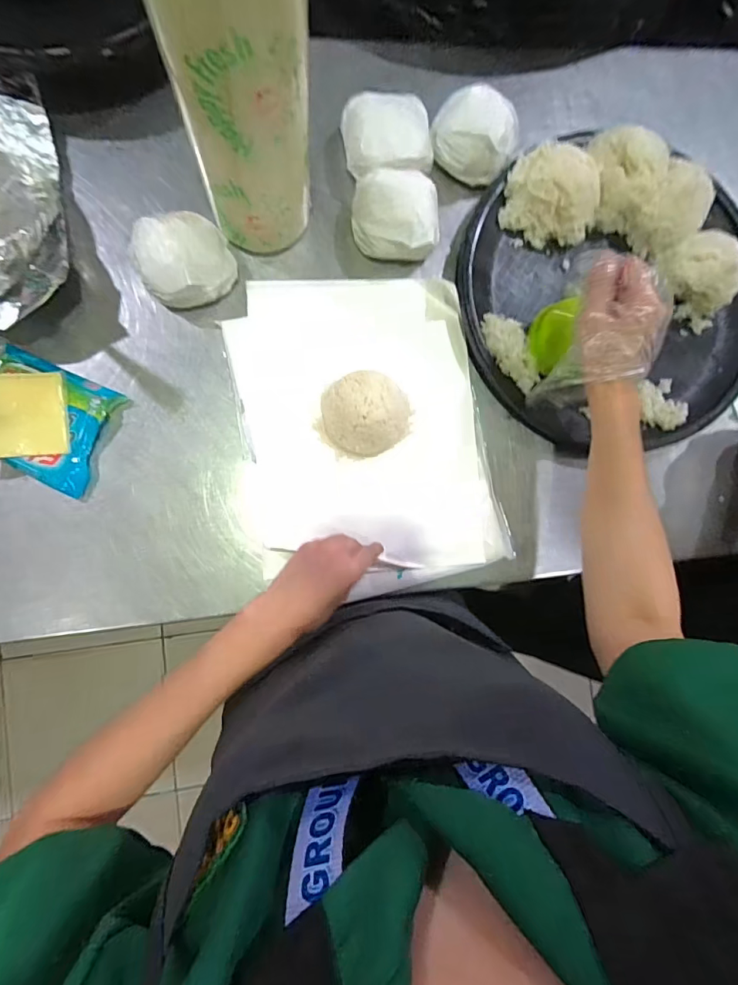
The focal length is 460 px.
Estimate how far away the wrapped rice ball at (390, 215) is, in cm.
46.8
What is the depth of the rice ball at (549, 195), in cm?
48.8
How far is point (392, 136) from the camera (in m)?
0.455
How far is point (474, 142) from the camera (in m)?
0.453
